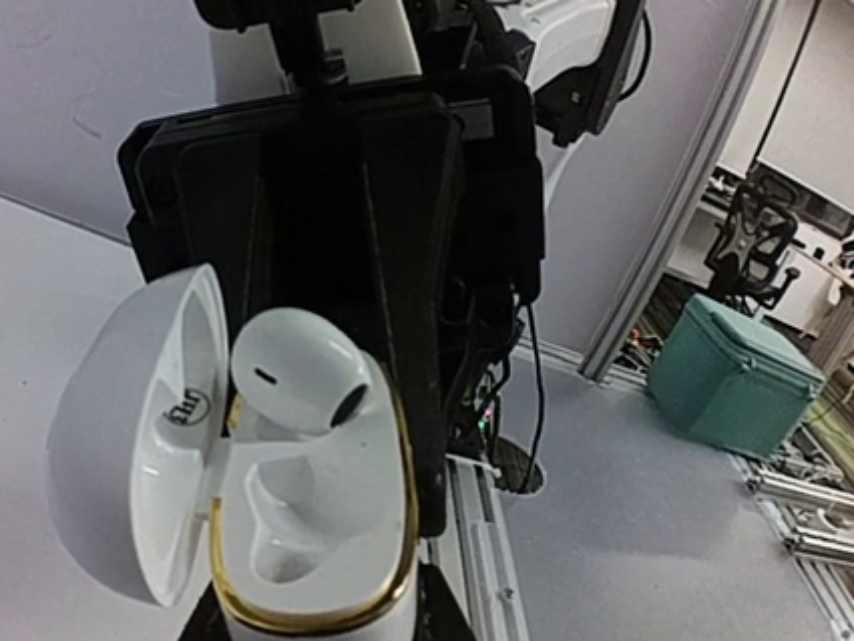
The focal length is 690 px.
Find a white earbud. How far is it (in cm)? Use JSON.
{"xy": [300, 372], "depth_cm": 8.3}
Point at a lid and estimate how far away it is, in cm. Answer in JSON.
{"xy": [752, 338], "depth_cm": 81.3}
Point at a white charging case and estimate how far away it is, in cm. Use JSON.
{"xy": [310, 517], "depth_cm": 6.9}
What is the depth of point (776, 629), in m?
0.511
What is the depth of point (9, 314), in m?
0.611
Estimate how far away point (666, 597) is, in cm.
52.7
